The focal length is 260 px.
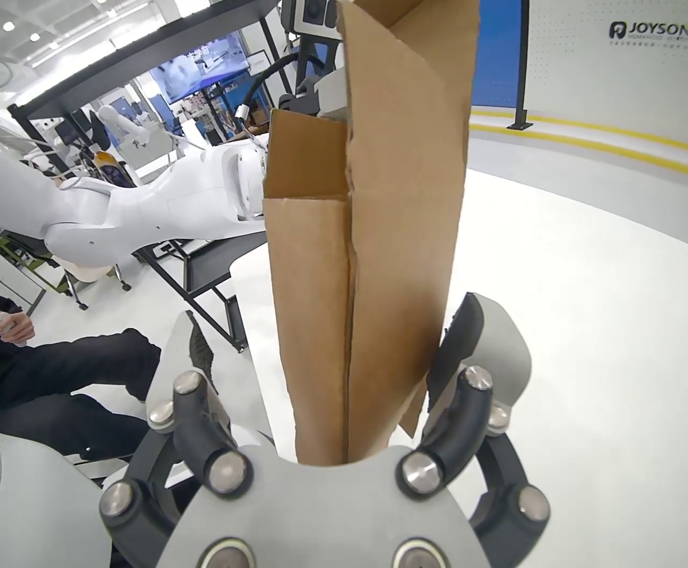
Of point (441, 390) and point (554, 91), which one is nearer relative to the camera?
point (441, 390)

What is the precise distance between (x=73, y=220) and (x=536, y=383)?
0.59 m

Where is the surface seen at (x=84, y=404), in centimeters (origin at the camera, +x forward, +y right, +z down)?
(65.0, -61.8, 29.2)

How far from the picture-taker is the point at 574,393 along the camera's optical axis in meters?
0.24

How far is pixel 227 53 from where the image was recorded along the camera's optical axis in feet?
10.14

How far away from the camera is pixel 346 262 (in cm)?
7.2

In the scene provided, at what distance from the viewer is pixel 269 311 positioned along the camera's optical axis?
46.6cm

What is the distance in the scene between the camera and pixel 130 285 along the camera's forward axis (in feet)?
6.65

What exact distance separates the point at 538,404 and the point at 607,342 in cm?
11.0

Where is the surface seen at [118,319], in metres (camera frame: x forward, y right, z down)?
(1.737, -1.401, 0.205)

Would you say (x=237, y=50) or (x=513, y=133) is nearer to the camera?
(x=513, y=133)

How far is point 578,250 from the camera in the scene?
1.136ft

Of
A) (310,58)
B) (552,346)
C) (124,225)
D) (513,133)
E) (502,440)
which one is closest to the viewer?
(502,440)

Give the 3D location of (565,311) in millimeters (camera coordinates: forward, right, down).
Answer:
(298, 287, 28)

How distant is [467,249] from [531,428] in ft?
0.87

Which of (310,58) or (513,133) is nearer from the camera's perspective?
(310,58)

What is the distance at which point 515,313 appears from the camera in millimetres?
318

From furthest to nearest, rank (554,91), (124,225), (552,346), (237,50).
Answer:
(237,50)
(554,91)
(124,225)
(552,346)

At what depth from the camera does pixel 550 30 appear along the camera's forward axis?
1.34m

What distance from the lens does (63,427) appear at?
0.59 meters

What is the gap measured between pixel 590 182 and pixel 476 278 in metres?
1.60

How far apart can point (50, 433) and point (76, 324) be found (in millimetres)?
1746

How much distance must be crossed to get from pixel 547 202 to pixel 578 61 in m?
1.87
